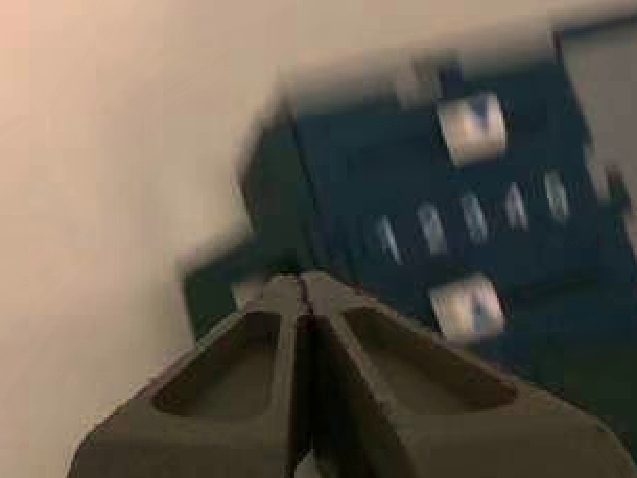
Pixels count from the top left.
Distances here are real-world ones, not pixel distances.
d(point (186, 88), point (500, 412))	30.0 cm
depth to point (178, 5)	37.9 cm
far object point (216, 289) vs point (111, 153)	point (111, 153)
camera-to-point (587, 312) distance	30.4 cm
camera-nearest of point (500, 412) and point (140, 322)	point (500, 412)
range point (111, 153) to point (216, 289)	10.8 cm
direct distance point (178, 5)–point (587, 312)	20.6 cm
